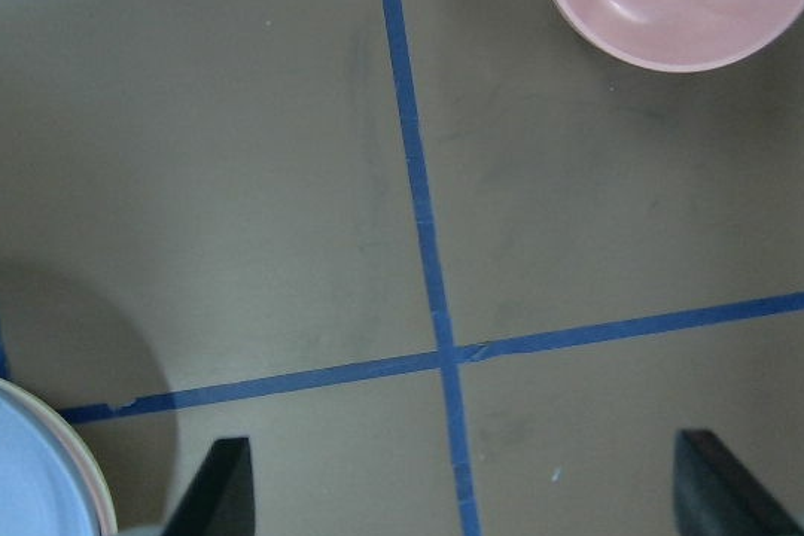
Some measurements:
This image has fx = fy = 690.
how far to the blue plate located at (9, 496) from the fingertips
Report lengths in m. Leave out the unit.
0.34
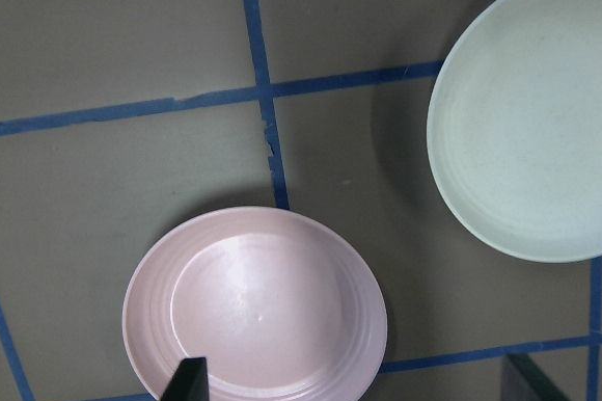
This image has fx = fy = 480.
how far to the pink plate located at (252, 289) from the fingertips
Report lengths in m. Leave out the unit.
0.22
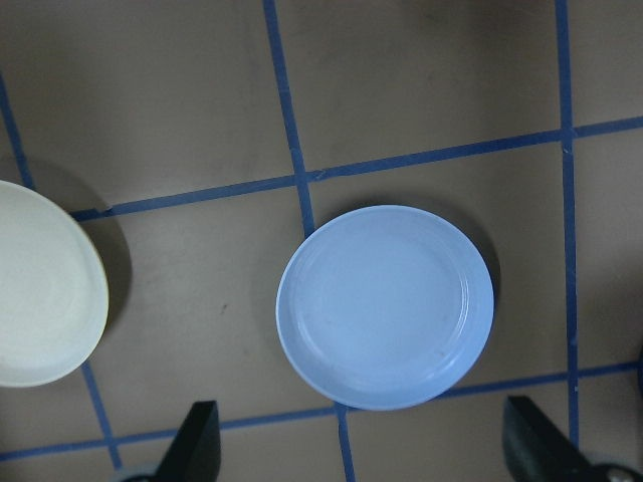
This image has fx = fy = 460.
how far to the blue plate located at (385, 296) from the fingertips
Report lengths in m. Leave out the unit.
0.29
